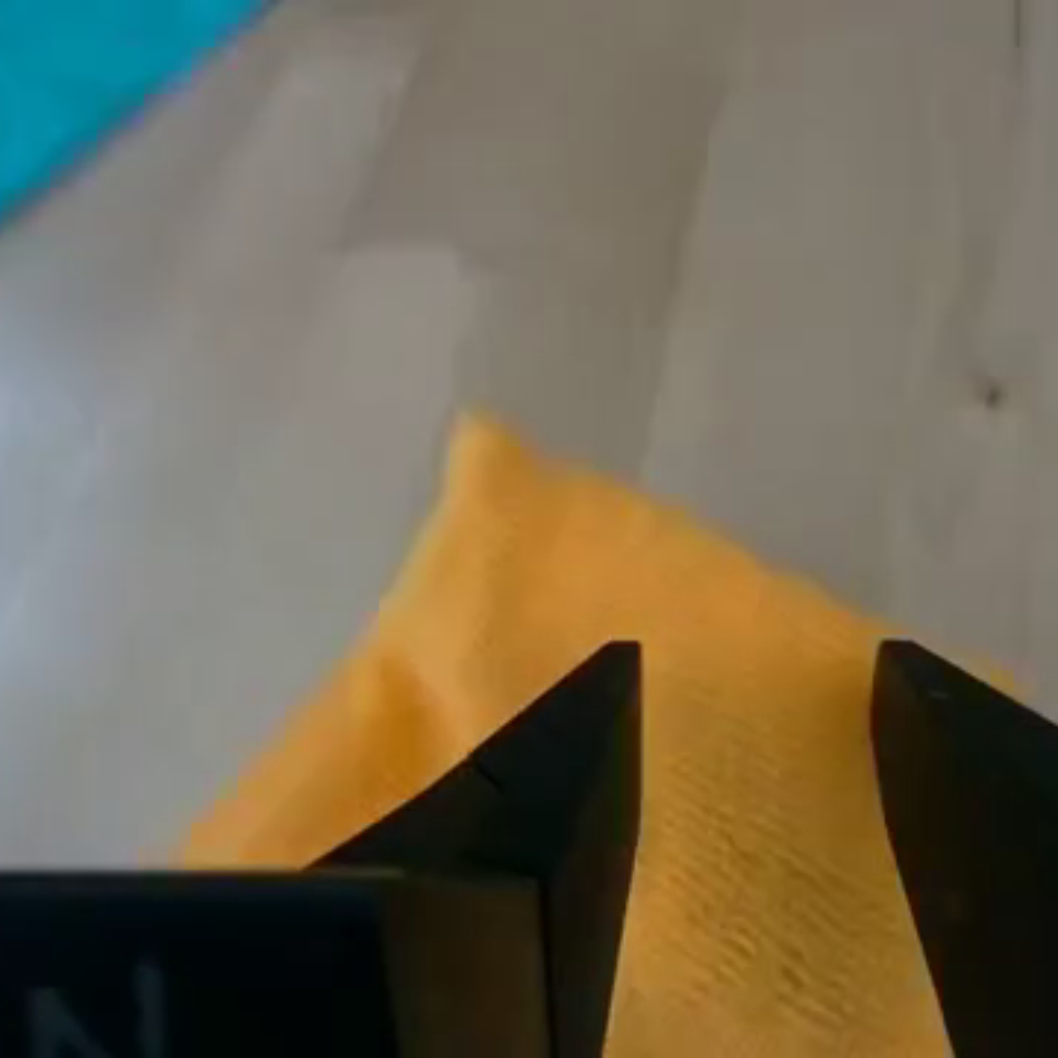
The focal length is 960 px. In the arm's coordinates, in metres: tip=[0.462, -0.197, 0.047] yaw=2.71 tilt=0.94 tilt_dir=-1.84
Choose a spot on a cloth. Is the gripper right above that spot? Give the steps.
Cloth: at (774, 968)
Going straight down, the gripper lands at: (792, 802)
Gap right in the picture ≈ -0.004 m
Gap up in the picture ≈ -0.023 m
Picture right, in the arm's axes = (cos(yaw), sin(yaw)) = (cos(2.71), sin(2.71)) = (-0.908, 0.418)
Picture up, in the arm's axes = (-sin(yaw), cos(yaw)) = (-0.418, -0.908)
Move = gap right × picture right + gap up × picture up = -0.004 × (-0.908, 0.418) + (-0.023) × (-0.418, -0.908) = (0.013, 0.019) m
Target = tip + move = (0.462, -0.197) + (0.013, 0.019) = (0.475, -0.178) m
Distance to move = √(0.013² + 0.019²) = 0.023 m
Lined up (within 0.02 m)? 0.023 ≥ 0.02, so no
